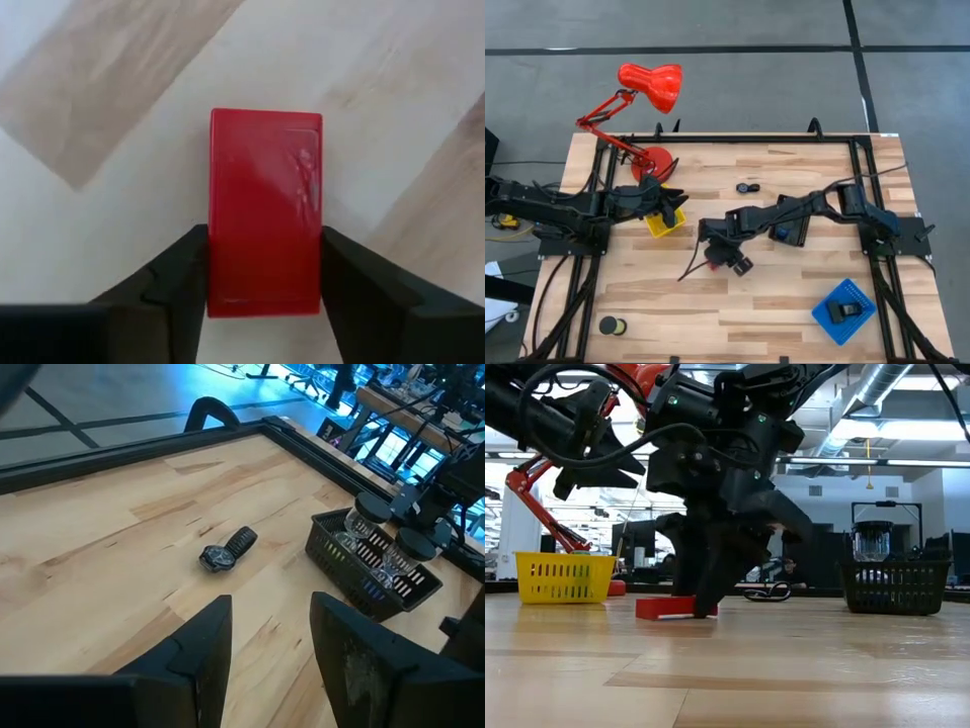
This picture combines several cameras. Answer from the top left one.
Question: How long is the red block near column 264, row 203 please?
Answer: 5.8cm

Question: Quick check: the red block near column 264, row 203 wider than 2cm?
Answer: yes

